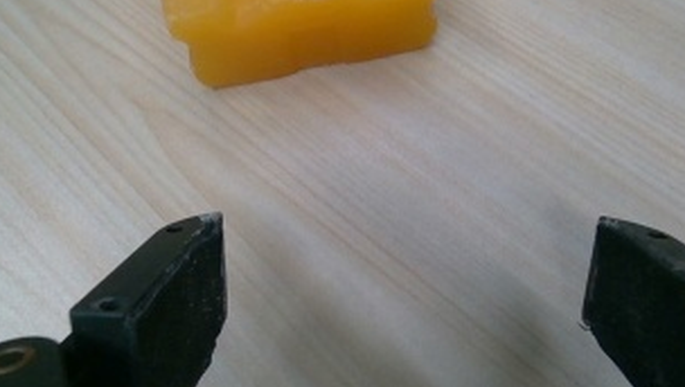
How far is pixel (492, 185) from pixel (282, 113) in mm?
=> 63 millimetres.
Can you estimate how far pixel (492, 338) is from pixel (404, 214) in mm?
=> 39 millimetres.
I want to know how far pixel (492, 338) is from the camera. Answer in mm.
=> 120 millimetres.
